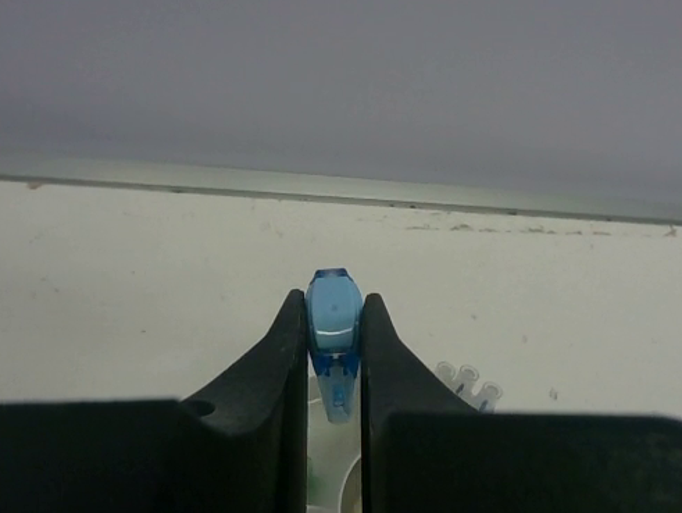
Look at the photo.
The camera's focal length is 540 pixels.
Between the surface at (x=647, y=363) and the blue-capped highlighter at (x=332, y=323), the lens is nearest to the blue-capped highlighter at (x=332, y=323).
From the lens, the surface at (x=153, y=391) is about 342 mm away.
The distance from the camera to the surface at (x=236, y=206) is 419 mm.
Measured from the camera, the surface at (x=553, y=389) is 408 mm away.
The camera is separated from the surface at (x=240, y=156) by 441 mm.
